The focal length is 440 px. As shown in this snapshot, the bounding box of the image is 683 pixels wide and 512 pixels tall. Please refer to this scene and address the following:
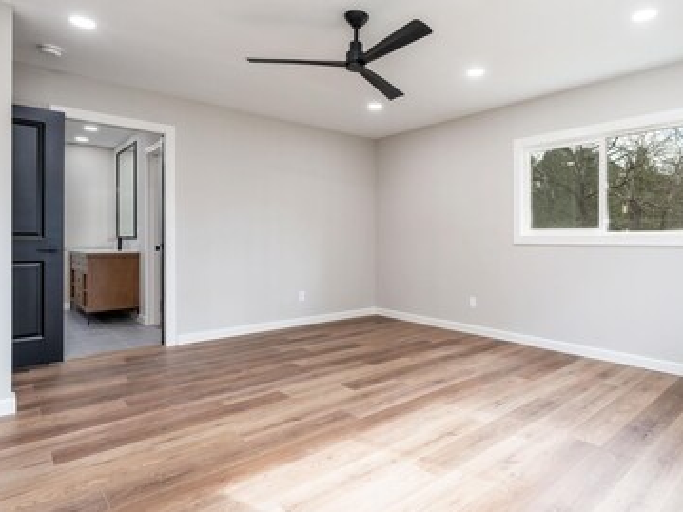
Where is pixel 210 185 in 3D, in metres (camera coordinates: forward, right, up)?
(4.71, -1.34, 0.75)

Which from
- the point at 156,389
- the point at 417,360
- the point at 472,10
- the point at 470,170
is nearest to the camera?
the point at 472,10

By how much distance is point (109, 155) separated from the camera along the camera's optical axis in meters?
7.17

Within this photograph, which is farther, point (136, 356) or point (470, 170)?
point (470, 170)

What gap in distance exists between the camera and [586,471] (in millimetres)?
2008

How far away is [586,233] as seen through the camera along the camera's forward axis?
3.92 m

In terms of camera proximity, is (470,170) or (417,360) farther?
(470,170)

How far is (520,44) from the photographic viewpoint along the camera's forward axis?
3.04 metres

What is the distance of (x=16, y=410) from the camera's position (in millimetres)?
2872

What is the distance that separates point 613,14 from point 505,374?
2.60 m

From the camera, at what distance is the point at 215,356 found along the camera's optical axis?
13.4 feet

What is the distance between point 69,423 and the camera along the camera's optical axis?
8.79ft

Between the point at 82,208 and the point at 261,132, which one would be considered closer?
the point at 261,132

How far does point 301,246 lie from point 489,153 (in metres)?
2.44

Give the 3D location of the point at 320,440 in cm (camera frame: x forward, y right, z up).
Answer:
(239, -9, -97)

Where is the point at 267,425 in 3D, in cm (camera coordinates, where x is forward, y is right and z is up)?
(259, -40, -95)

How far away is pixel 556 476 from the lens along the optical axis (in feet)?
6.45

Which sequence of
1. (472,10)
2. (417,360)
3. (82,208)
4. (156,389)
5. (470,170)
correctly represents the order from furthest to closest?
1. (82,208)
2. (470,170)
3. (417,360)
4. (156,389)
5. (472,10)

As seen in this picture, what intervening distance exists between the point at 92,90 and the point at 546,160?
169 inches

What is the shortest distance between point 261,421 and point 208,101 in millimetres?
3327

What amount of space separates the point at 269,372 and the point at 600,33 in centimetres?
343

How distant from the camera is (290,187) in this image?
532 cm

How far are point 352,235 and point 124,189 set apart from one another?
3476 millimetres
